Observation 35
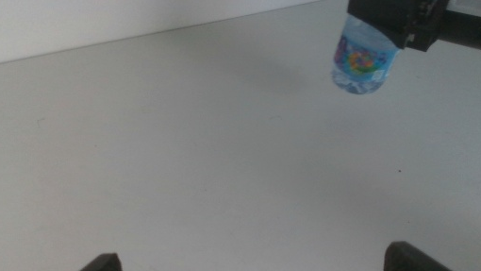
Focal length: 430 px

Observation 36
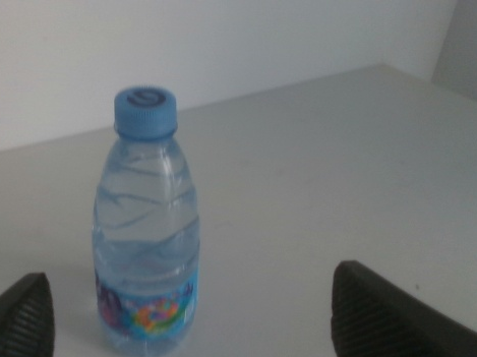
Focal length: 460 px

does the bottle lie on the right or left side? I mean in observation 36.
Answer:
left
